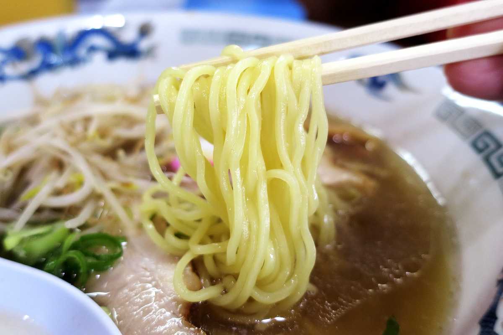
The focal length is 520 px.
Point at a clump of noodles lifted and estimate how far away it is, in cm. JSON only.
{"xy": [242, 179], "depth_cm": 19.0}
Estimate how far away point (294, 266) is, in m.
0.205
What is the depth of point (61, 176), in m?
0.256
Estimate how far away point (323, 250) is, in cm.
23.4
